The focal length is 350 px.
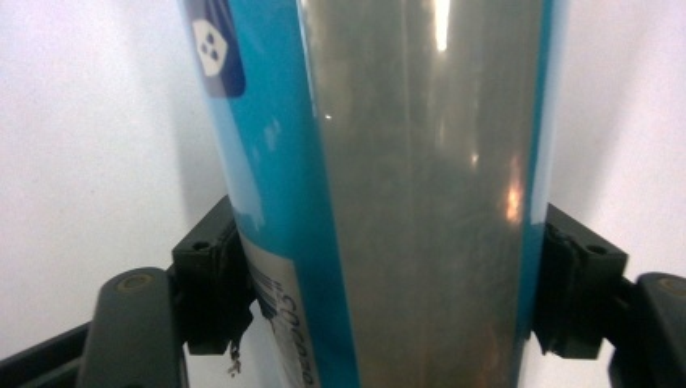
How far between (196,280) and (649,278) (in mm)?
84

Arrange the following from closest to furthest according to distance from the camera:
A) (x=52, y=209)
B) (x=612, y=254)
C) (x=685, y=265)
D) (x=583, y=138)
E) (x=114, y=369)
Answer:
(x=114, y=369)
(x=612, y=254)
(x=52, y=209)
(x=583, y=138)
(x=685, y=265)

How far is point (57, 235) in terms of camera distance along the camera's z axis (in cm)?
9.4

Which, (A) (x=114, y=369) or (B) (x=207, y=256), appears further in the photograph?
(B) (x=207, y=256)

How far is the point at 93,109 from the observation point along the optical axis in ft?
0.276

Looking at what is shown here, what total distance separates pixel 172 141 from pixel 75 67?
0.084 ft

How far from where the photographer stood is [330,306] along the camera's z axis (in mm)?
62

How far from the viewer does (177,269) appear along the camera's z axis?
0.221 ft

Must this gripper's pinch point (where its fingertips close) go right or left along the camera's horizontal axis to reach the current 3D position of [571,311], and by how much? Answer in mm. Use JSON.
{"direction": "right", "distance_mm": 37}

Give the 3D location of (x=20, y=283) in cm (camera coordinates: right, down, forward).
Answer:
(-9.0, 2.5, 9.8)

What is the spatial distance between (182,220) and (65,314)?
0.046m

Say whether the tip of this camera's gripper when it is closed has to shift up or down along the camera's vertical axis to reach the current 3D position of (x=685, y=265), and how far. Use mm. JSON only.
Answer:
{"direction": "down", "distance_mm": 22}

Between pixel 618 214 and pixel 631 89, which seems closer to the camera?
pixel 631 89

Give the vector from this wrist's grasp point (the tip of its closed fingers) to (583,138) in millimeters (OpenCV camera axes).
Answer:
(70, -27, 2)

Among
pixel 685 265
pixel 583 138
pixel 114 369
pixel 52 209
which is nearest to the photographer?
pixel 114 369

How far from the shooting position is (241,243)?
7.3 centimetres

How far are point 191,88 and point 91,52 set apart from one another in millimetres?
22

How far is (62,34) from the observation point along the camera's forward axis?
0.254 feet

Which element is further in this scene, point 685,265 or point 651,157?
point 685,265

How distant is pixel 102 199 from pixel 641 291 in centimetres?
12.2

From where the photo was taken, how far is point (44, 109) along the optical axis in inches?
3.24

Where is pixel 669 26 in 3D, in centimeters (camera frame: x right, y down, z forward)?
(9.7, -5.0, 10.4)

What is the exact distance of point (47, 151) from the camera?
8.6cm

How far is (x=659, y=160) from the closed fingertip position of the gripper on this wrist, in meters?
0.107

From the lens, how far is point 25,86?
8.0cm

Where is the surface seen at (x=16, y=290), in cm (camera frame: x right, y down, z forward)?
(-9.1, 2.7, 9.8)
